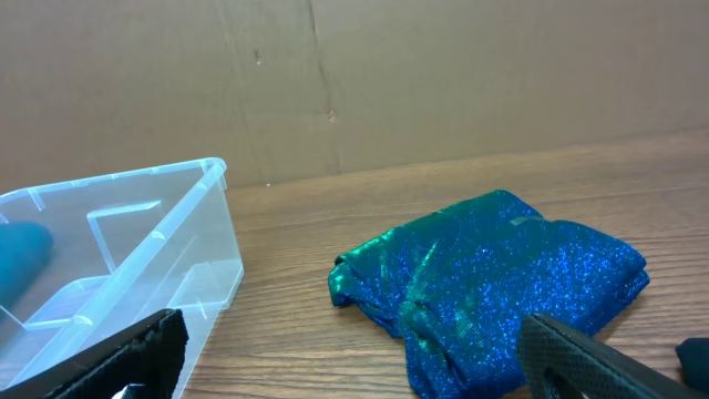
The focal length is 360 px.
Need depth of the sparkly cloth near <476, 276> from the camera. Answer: 289 mm
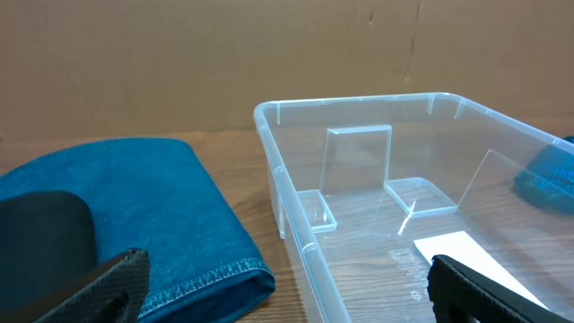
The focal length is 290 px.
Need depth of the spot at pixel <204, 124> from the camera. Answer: 599 mm
